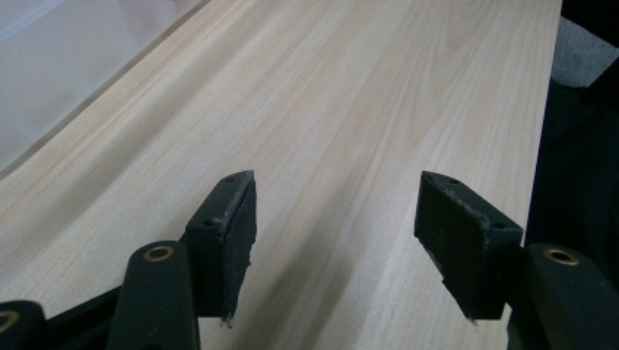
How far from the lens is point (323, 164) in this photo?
14.8 centimetres

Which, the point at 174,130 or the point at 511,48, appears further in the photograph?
the point at 511,48

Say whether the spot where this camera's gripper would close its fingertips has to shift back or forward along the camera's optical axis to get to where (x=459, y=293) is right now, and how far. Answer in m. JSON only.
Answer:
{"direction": "back", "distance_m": 0.038}

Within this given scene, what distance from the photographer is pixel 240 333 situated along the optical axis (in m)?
0.11

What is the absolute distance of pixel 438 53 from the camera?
0.644 feet

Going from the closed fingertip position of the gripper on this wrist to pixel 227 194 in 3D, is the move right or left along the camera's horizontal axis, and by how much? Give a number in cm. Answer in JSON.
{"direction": "left", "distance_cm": 3.0}

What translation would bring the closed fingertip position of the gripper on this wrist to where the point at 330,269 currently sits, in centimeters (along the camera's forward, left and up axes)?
(1.6, 0.1, -3.1)

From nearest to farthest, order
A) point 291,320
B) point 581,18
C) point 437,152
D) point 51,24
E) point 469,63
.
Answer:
point 51,24
point 291,320
point 437,152
point 469,63
point 581,18

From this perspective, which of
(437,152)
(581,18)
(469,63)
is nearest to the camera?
(437,152)

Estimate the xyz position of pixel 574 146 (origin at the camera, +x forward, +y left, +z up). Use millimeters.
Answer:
(248, -209, 23)

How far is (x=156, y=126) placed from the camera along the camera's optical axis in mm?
137

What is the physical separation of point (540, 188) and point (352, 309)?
0.19 metres

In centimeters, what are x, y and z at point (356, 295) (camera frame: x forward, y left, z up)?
(12.8, -1.9, -4.9)

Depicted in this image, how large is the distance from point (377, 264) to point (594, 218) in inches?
7.01

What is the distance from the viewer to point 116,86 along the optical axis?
139mm

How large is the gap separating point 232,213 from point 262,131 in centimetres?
8.0

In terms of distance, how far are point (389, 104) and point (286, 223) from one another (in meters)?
0.09

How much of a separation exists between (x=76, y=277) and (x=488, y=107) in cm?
21.7

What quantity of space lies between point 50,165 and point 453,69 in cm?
21.1

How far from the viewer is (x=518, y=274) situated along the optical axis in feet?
0.22

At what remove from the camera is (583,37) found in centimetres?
143.1

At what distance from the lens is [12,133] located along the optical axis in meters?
0.10

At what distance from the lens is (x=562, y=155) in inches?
9.63

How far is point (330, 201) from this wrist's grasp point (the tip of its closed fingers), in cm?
2.8

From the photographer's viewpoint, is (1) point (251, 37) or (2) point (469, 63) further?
(2) point (469, 63)

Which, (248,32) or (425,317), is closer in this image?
(425,317)

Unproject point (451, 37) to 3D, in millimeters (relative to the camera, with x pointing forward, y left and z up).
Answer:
(205, -93, 90)
